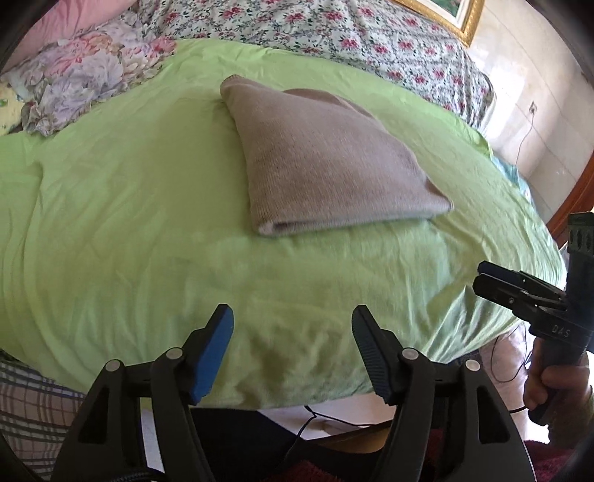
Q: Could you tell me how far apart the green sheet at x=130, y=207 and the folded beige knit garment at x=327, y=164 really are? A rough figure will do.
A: roughly 17 cm
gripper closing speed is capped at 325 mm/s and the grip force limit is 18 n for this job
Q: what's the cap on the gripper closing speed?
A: the closing speed is capped at 325 mm/s.
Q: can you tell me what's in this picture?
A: a folded brownish knit item lies on a bed with a light green sheet, with floral bedding behind it and black gripper fingers in front, plus a hand holding another black device on the right.
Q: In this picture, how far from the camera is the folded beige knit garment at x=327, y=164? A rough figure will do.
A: roughly 18 cm
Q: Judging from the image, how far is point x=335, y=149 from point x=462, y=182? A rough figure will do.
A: roughly 32 cm
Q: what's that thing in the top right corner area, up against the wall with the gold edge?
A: it looks like a picture in a gold frame.
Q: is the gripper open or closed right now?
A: it's open
